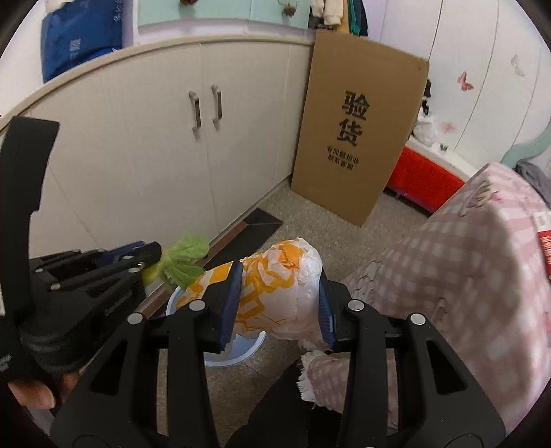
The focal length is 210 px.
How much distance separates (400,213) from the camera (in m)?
1.102

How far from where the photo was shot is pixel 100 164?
29.5cm

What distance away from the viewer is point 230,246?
867 millimetres

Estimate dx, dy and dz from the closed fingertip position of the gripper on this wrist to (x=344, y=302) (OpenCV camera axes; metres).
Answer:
(0.027, 0.001, -0.049)

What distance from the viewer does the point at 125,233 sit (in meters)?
0.423

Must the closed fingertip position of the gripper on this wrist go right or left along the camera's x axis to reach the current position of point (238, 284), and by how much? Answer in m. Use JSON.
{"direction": "left", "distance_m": 0.020}

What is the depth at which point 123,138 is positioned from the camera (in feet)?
1.034

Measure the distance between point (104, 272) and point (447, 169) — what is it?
1338 mm

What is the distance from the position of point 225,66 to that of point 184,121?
0.174 meters

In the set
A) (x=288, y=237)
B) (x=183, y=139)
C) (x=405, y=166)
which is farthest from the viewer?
(x=405, y=166)

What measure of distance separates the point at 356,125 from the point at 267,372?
0.931 metres

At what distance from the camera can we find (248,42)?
428 millimetres

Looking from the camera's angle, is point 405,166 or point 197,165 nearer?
point 197,165

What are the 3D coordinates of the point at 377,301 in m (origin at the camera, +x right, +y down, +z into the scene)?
(0.131, 0.116, 0.237)

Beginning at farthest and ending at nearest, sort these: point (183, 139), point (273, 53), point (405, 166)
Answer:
point (405, 166), point (273, 53), point (183, 139)

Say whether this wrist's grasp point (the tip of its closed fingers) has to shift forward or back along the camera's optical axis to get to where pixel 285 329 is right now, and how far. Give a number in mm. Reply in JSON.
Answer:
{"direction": "back", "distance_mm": 32}

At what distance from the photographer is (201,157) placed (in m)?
0.541

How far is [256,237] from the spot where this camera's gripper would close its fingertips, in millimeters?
788

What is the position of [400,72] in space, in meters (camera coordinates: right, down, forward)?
(0.410, -0.466, 0.504)

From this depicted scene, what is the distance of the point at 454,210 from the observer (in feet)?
0.514

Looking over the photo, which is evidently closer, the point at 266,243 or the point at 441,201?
the point at 266,243

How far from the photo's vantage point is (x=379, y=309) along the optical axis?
23.0cm

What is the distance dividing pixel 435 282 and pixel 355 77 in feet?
2.381

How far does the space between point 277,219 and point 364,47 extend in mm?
819

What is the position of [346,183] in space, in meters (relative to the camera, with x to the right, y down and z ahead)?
(0.312, -0.128, 0.914)

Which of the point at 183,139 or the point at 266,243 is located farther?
the point at 266,243

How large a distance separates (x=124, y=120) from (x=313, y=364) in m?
0.541
